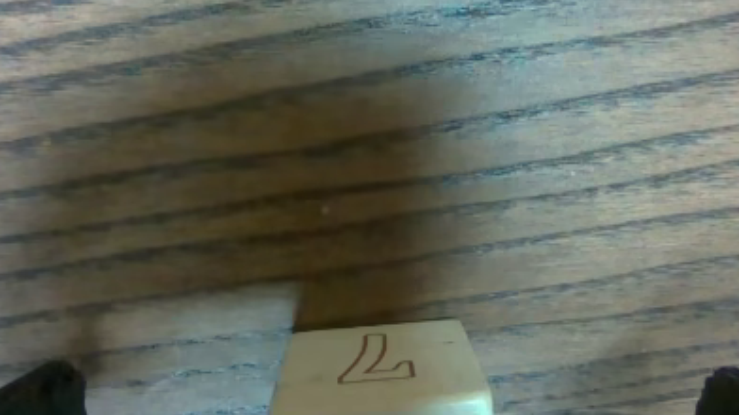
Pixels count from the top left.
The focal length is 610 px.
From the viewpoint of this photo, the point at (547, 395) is 11.4 cm away.
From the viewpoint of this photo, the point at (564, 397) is 11.4 cm away.
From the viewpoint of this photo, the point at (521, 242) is 10.9 cm away.
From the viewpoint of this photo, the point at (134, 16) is 10.1 cm away.
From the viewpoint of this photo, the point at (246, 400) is 11.3 cm away.
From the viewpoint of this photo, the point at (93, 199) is 10.6 cm away.
